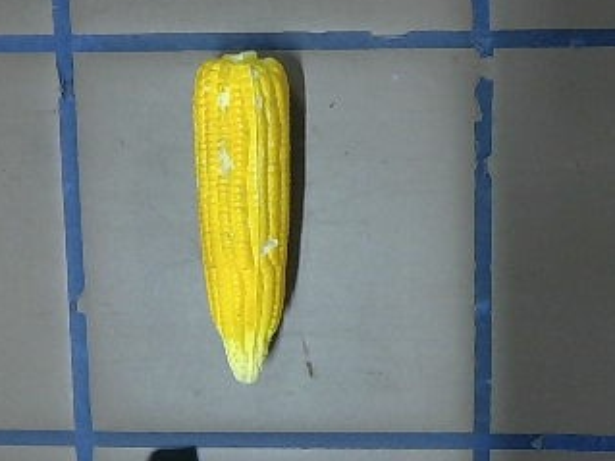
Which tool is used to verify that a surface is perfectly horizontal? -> A spirit level
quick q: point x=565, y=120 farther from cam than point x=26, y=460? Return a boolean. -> False
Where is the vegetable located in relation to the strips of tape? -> The ear of corn lies on the grey surface inside a section bordered by blue tape.
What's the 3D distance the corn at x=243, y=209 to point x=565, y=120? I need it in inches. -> 7.3 in.
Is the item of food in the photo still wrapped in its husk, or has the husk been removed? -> The husk has been removed.
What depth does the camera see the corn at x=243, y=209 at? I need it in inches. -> 18.8 in.
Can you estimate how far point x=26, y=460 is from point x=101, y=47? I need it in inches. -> 10.0 in.
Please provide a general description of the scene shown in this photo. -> A single yellow ear of corn lies on a flat grey surface, with its narrow end pointing towards the bottom of the image. Strips of blue tape divide the surface into a grid. A small dark shape is partly visible at the bottom edge.
